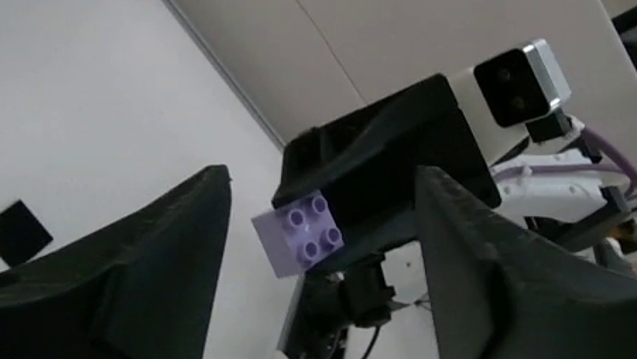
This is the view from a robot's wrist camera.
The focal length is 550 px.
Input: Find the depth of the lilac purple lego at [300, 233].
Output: 25.5 cm
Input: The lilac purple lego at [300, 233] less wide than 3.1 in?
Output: Yes
